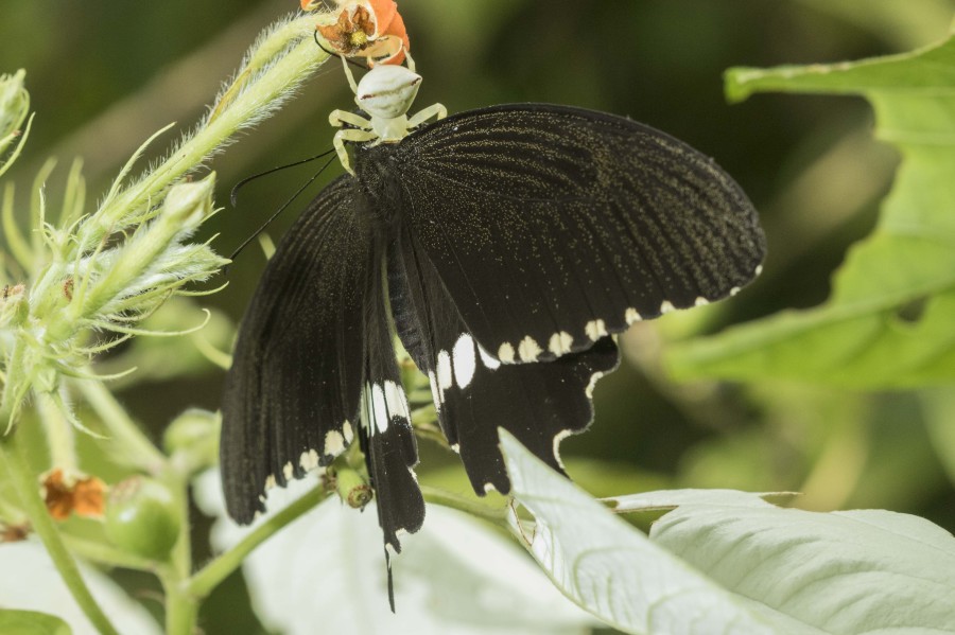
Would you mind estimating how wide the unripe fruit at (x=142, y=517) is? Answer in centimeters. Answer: 0.9 centimeters.
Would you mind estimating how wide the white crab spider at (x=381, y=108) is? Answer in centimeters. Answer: 1.1 centimeters.
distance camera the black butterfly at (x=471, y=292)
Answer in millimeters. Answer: 194 millimeters.
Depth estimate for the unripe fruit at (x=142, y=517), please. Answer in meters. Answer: 0.186 meters.
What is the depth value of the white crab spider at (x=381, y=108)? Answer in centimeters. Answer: 18.0 centimeters.
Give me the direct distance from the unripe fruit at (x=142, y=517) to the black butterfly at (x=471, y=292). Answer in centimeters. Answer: 4.6 centimeters.
